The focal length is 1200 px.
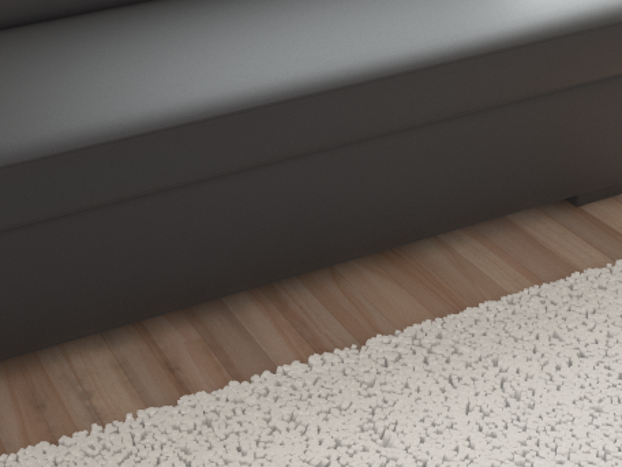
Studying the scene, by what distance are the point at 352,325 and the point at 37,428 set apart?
2.08ft

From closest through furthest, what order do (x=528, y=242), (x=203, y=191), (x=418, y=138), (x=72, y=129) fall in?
(x=72, y=129)
(x=203, y=191)
(x=418, y=138)
(x=528, y=242)

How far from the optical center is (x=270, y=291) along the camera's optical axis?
2463mm

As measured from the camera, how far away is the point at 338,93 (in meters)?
2.22

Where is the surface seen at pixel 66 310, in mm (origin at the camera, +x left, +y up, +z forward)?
(445, -141, 2176)

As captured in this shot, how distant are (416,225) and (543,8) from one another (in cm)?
51

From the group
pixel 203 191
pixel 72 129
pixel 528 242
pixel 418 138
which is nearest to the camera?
pixel 72 129

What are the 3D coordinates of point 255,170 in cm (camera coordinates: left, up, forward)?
(10, 12, 224)

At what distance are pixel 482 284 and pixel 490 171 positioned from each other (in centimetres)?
23

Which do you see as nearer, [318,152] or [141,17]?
[318,152]

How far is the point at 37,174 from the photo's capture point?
199 cm

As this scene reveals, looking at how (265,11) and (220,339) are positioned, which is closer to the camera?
(220,339)

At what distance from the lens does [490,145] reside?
249 cm

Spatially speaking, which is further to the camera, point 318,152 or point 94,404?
point 318,152

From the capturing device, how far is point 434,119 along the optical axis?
7.73ft

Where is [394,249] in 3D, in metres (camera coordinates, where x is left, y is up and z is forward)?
(-0.18, -0.03, 2.60)

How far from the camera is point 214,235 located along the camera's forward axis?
226 cm

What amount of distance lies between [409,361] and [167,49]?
0.75 metres

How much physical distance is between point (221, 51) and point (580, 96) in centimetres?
77

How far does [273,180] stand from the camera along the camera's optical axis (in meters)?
2.27

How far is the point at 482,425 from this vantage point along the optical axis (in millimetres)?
2059

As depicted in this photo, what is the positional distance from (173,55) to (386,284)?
0.63 m

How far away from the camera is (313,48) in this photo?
232 centimetres
